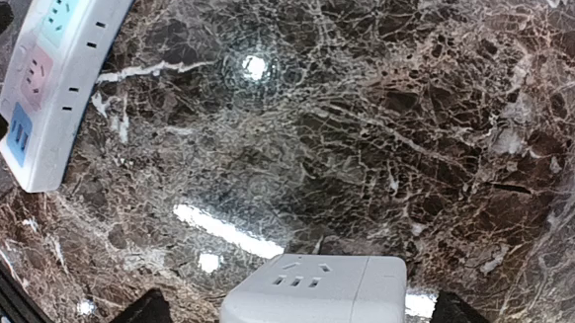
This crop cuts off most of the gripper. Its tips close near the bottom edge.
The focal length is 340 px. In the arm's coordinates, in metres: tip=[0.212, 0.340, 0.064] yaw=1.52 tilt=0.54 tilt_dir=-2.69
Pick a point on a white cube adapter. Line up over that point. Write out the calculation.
White cube adapter: pixel (315, 316)
Spot straight below the gripper: (302, 313)
Gap right in the image ≈ 0.006 m
Gap up in the image ≈ 0.002 m
Image right, in the arm's axes = (cos(yaw), sin(yaw)) = (cos(1.52), sin(1.52)) = (0.051, 0.999)
Image up, in the arm's axes = (-sin(yaw), cos(yaw)) = (-0.999, 0.051)
Move = gap right × image right + gap up × image up = 0.006 × (0.051, 0.999) + 0.002 × (-0.999, 0.051) = (-0.002, 0.006) m
Target = tip + move = (0.212, 0.340) + (-0.002, 0.006) = (0.210, 0.346) m
Distance to move = √((-0.002)² + 0.006²) = 0.006 m
Lined up before moving (within 0.02 m)? 0.006 < 0.02, so yes
